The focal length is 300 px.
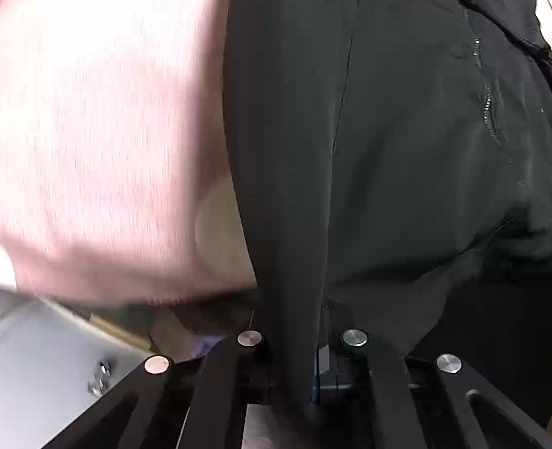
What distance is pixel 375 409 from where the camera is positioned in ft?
0.179

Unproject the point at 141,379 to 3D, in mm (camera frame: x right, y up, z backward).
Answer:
(-36, -41, -66)

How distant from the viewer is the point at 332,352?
0.260 ft

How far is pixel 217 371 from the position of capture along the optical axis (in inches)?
2.80

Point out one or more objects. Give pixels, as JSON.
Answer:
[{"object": "pink cover", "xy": [73, 106]}, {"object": "large black jacket", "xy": [403, 106]}]

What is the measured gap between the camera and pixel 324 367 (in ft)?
0.245

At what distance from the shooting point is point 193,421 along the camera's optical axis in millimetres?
54

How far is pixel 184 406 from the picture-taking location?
2.76 inches

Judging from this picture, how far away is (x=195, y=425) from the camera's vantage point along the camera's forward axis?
5.3cm

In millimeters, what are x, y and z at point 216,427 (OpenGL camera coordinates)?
(-14, -43, -53)

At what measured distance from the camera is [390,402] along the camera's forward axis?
0.056 metres

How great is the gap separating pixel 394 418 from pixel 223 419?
0.036 metres
